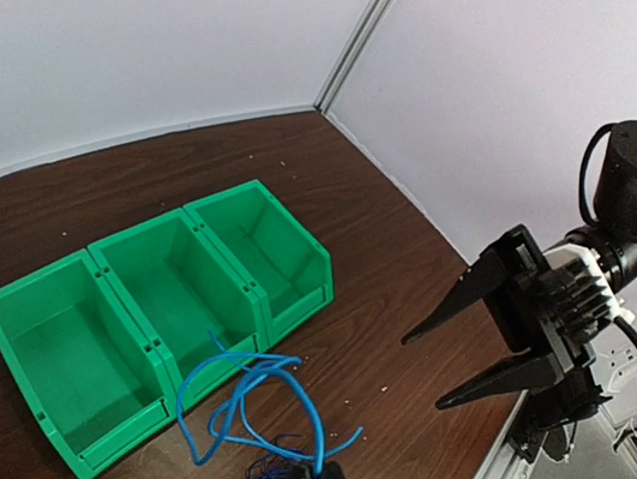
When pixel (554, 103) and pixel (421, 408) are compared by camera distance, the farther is pixel (554, 103).
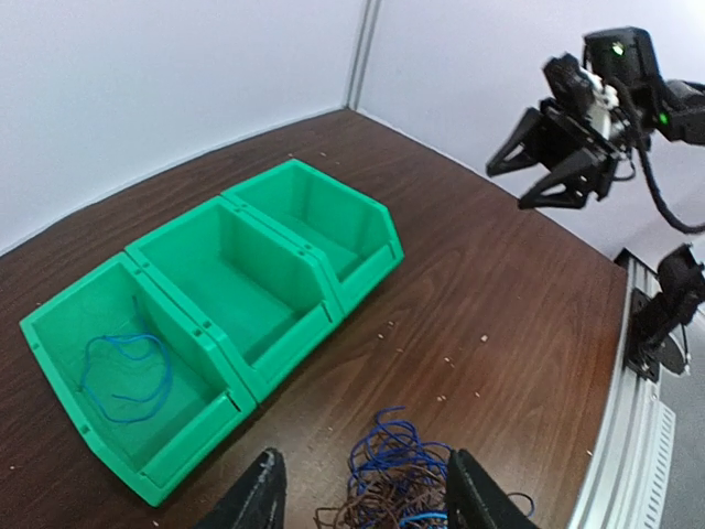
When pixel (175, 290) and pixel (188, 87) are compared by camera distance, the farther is pixel (188, 87).
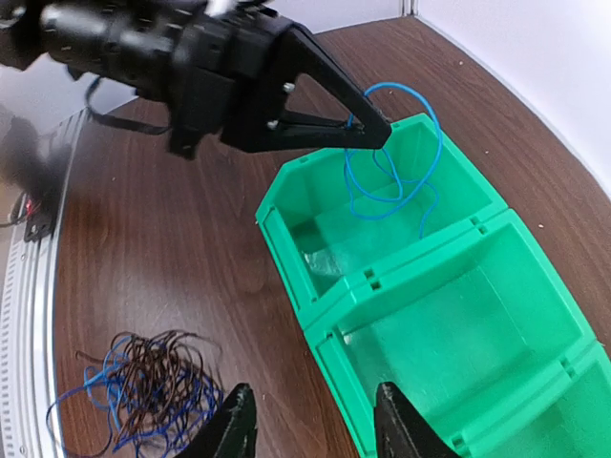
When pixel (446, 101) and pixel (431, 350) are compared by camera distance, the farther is pixel (446, 101).
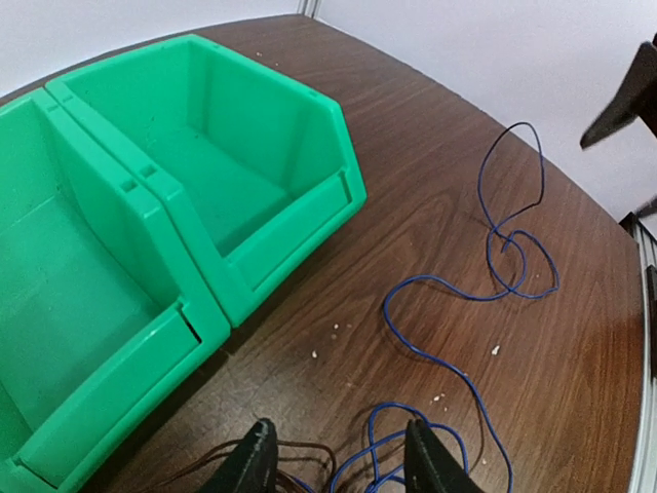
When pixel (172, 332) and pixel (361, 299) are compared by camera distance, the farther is pixel (361, 299).
